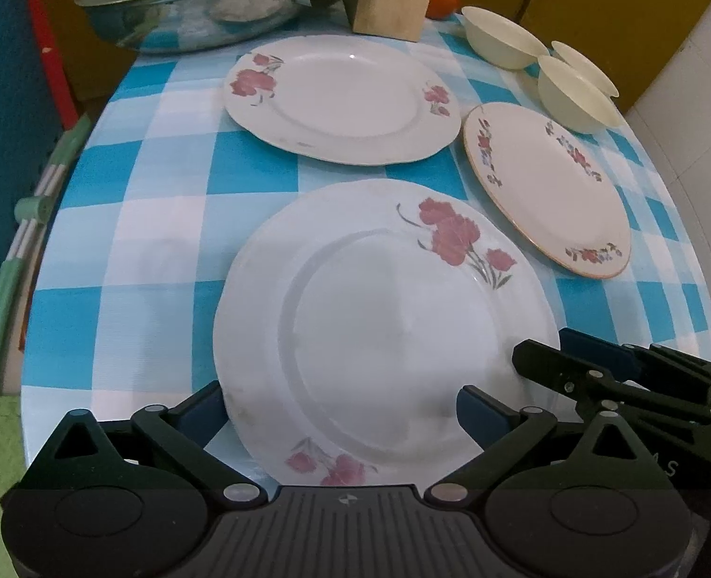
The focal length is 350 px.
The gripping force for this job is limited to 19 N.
What depth does the camera see the spot at pixel (590,77) at? Measure in metres. Just the number. 0.357
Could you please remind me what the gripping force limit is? The gripping force limit is 19 N.
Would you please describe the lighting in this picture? The lighting is soft and fairly even, with a faint sheen on the plates.
So how far away from us is the spot at pixel (440,134) in this picture? Measure in metres. Just the number. 0.224
does the camera sit more than 0.5 m from the point near (546,186)
Answer yes or no. No
Estimate how far the point near (546,186) lies from the spot at pixel (247,68) in the physical scene. Measure in metres. Just the number. 0.248
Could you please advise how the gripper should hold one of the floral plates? Gently, by the rim
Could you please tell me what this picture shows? A black gripper is held over a table with a blue and white checked cloth, on which there are floral plates and some cream bowls.
